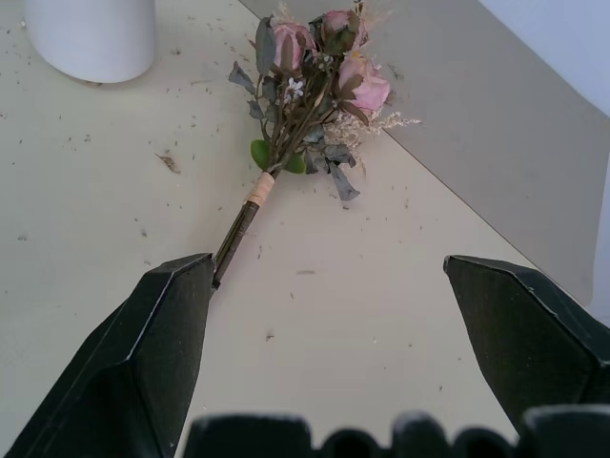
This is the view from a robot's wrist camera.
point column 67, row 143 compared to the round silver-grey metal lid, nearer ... Round silver-grey metal lid not visible
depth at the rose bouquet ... 280 mm
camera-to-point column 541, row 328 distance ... 67 mm
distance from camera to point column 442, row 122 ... 445 mm
